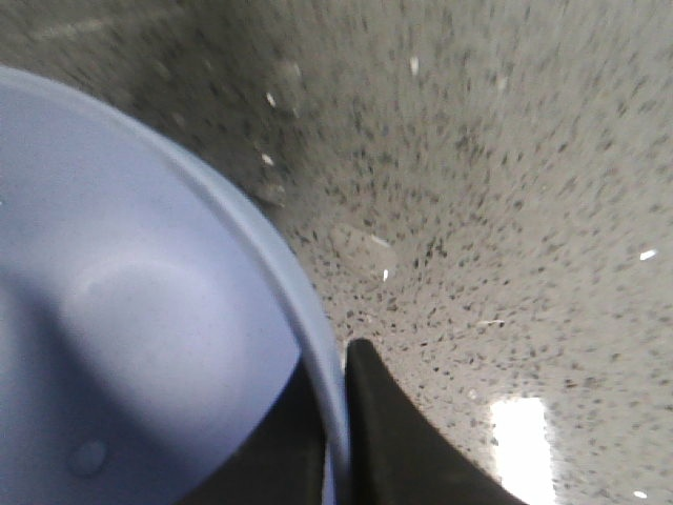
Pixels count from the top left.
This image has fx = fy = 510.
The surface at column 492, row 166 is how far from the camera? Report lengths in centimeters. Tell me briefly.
18.0 centimeters.

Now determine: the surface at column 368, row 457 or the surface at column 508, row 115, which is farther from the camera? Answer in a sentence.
That's the surface at column 508, row 115.

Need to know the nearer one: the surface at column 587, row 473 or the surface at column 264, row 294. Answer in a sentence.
The surface at column 264, row 294 is in front.

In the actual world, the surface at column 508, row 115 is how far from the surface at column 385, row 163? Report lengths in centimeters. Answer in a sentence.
It's about 4.5 centimeters.

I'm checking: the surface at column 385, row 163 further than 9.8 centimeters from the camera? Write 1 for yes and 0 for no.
1

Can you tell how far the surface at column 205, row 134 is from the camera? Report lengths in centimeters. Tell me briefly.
Roughly 18.5 centimeters from the viewpoint.

